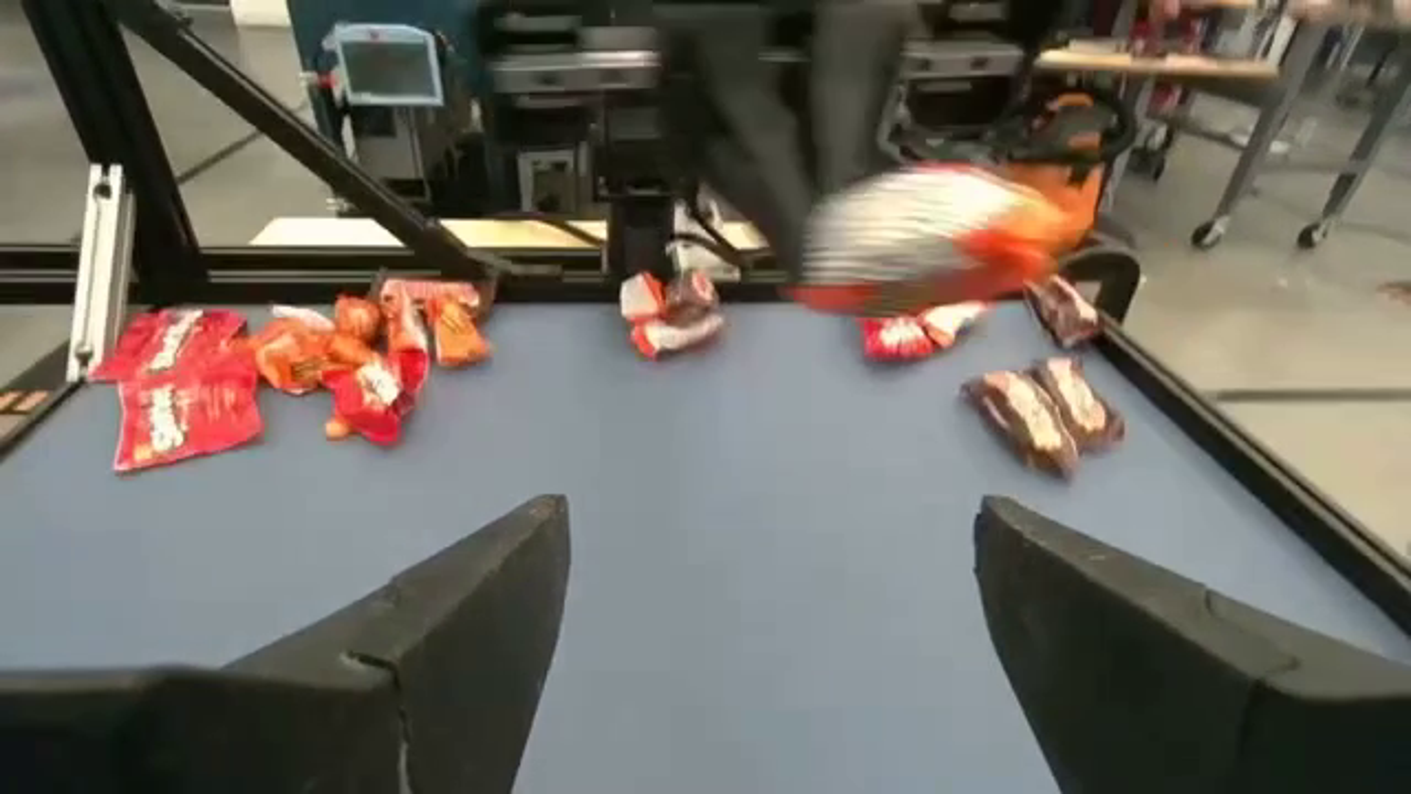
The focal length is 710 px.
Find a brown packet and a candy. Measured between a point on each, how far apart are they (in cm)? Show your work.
Brown packet: pixel (1017, 409), depth ≈ 45.0 cm
Candy: pixel (894, 338), depth ≈ 52.5 cm
Difference in the image plane ≈ 7.8 cm
Depth difference = 52.5 - 45.0 = 7.5 cm
Distance = √(difference in the image plane² + depth difference²) = √(7.8² + 7.5²) = 10.8 cm
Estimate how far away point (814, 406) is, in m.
0.48
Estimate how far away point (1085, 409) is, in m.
0.46
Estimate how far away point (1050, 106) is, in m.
2.87
